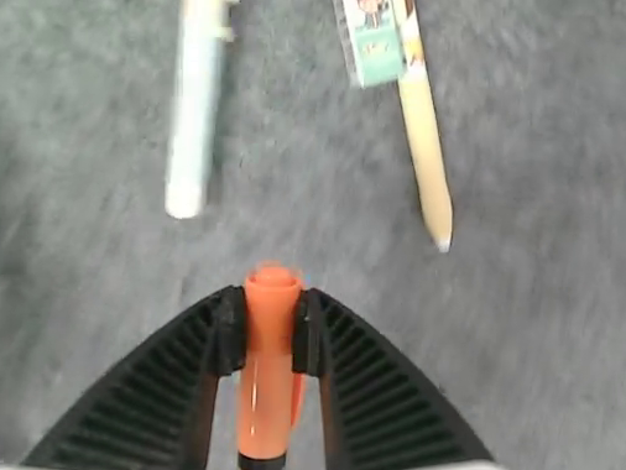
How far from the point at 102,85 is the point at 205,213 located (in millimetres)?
59

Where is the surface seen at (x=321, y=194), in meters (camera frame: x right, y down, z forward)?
(0.003, -0.016, 0.220)

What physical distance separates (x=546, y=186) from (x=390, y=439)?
17.5cm

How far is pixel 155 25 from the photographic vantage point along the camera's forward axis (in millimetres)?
196

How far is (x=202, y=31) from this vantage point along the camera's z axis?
0.638 ft

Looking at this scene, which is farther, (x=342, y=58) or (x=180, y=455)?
(x=342, y=58)

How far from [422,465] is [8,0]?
0.638ft

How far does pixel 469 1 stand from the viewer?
21.2cm

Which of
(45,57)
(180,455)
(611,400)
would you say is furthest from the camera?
(611,400)

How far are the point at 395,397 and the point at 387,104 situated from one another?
5.61 inches

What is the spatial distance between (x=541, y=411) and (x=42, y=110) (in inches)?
9.46

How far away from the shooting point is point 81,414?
0.295 feet

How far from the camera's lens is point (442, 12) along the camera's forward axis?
0.21m

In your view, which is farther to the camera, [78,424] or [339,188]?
[339,188]

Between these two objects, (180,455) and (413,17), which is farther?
(413,17)

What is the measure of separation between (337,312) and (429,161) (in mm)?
111

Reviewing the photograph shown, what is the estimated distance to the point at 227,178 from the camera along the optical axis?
0.21 metres

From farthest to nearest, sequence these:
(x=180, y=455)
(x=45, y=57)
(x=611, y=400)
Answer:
(x=611, y=400) → (x=45, y=57) → (x=180, y=455)

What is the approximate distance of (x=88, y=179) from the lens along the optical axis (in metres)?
0.20

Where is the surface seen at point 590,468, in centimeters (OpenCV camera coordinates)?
(12.8, 10.7, 26.9)

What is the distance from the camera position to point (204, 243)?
21.5 cm

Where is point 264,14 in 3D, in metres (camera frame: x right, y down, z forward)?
(-0.018, -0.081, 0.202)

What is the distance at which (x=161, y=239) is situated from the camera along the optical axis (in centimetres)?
21.2
